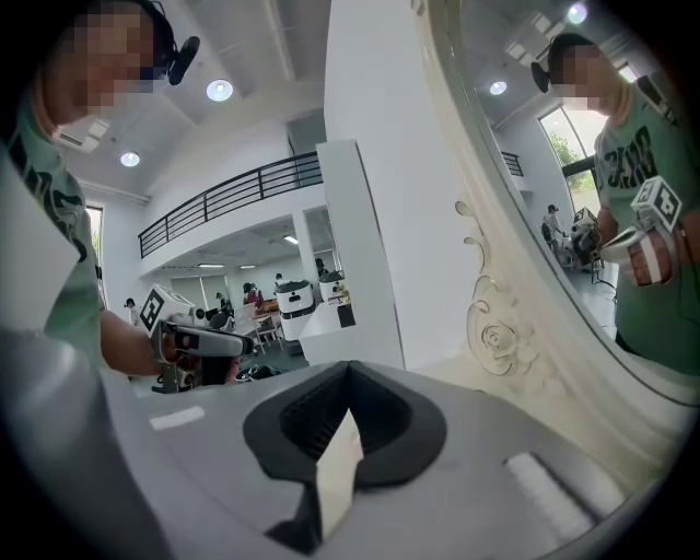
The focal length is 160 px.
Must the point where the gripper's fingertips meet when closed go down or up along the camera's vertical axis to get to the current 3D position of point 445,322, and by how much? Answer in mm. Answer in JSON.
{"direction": "down", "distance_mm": 57}

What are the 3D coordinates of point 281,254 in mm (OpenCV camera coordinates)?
(-2159, -838, 4934)

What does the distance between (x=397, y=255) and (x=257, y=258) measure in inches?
206.00

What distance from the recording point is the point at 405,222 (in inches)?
20.85

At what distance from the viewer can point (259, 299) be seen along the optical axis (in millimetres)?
3166

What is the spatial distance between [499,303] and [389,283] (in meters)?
0.726

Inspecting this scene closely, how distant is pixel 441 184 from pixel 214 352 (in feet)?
1.519

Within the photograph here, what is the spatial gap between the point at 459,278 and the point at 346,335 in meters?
0.735

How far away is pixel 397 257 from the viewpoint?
706 millimetres

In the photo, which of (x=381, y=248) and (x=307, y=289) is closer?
(x=381, y=248)

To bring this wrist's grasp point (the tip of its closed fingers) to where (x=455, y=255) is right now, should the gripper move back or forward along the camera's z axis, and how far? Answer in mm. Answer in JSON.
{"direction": "forward", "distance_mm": 201}

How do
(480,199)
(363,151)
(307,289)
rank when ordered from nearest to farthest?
(480,199) < (363,151) < (307,289)

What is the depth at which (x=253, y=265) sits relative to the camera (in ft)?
16.490

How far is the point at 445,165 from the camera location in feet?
0.823

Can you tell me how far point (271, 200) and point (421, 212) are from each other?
124.84 inches

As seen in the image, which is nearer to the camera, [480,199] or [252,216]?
[480,199]

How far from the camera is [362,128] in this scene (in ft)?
2.110

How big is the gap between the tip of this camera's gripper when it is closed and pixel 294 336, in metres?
2.284

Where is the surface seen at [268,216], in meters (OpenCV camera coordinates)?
(-1.521, -1.207, 2.777)

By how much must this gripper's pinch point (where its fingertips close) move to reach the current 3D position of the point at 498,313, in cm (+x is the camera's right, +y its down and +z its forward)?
(22.0, -0.6, 8.4)

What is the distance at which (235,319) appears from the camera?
2271 mm

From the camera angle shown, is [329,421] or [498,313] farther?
[498,313]

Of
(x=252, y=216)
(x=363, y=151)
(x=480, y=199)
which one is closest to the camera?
(x=480, y=199)

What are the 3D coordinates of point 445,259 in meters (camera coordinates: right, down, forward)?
(0.218, -0.049, 0.348)

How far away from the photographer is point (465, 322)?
1.003ft

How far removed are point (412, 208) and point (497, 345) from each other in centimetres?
40.3

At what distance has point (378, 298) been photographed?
3.002 ft
